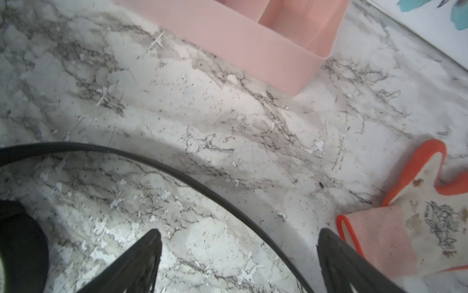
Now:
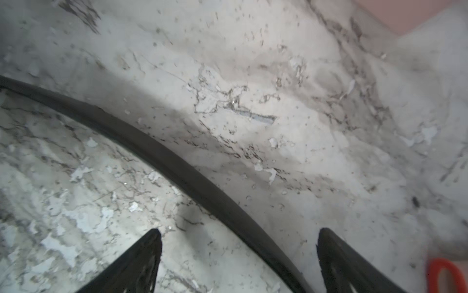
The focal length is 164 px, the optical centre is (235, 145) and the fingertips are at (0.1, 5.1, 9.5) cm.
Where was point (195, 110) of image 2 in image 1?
[186, 152]
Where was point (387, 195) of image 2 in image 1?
[305, 183]
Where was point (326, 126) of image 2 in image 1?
[263, 149]
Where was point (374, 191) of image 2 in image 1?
[296, 182]
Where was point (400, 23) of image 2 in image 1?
[292, 90]
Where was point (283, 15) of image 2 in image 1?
[230, 93]
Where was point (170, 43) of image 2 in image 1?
[168, 117]
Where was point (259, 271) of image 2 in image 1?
[237, 246]
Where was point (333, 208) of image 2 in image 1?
[275, 197]
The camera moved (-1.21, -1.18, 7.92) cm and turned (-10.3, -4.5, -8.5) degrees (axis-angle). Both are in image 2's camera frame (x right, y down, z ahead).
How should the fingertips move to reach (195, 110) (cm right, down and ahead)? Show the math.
In image 1: (186, 152)
Lens distortion: small
Without the rotation = (186, 152) rotated by (10.3, 4.5, 8.5) degrees = (201, 116)
Disparity in x = 201 - 195 = 6 px, too small to triangulate
Estimated depth ≈ 11.2 cm
Right of the camera ≈ -2.7 cm
Down from the camera ≈ -2.2 cm
Offset = (right, down, depth) - fingertips = (-2.7, -2.2, 11.2) - (0.1, 5.1, 9.5) = (-2.8, -7.3, 1.7) cm
Between the fingers? no
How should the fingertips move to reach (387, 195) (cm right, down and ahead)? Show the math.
In image 1: (305, 183)
Lens distortion: small
Without the rotation = (305, 183) rotated by (10.3, 4.5, 8.5) degrees = (314, 165)
Disparity in x = 314 - 387 = -73 px
Pixels from centre = 314 - 235 = 79 px
Depth = (focal length × move right - pixels from centre × move ahead) / disparity = (164 × (-1.21) - 79 × 7.92) / (-73) = (-198.44 - 625.68) / (-73) = -824.12 / (-73) = 11.3 cm
Right of the camera ≈ 10.5 cm
Down from the camera ≈ 3.2 cm
Offset = (right, down, depth) - fingertips = (10.5, 3.2, 11.3) - (0.1, 5.1, 9.5) = (10.4, -1.9, 1.8) cm
Between the fingers? no
